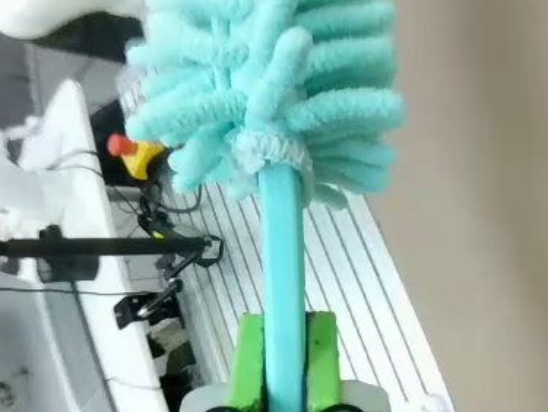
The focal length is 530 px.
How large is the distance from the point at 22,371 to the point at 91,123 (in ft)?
1.757

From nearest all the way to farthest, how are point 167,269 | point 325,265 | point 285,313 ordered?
point 285,313 < point 325,265 < point 167,269

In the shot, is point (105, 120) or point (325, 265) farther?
point (105, 120)

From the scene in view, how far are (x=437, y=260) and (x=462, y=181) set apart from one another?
0.237 feet

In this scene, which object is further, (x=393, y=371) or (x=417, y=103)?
(x=393, y=371)

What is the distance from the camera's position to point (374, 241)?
64.7 centimetres

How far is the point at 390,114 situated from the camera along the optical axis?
124 millimetres

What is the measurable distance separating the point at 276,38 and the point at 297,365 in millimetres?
75

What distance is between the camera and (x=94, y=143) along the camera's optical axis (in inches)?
39.21

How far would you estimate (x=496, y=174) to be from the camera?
16.04 inches

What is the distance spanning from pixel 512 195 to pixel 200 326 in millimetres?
610

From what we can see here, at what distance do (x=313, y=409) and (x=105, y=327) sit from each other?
2.847 feet

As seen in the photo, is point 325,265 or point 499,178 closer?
point 499,178

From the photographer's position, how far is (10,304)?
1.024m

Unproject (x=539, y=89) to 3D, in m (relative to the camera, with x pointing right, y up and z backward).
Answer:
(0.214, 0.094, -0.380)

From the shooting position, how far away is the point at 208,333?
2.823 ft

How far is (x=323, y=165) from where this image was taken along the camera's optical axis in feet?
0.456

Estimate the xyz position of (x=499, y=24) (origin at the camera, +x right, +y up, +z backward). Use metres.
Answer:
(0.192, 0.156, -0.403)

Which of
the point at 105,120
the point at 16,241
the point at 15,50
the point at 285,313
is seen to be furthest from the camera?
the point at 15,50

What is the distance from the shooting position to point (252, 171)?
0.408ft

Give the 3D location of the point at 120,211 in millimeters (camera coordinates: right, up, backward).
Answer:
(-292, -9, -974)

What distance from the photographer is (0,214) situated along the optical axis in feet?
4.169

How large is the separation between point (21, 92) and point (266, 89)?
4.006 meters
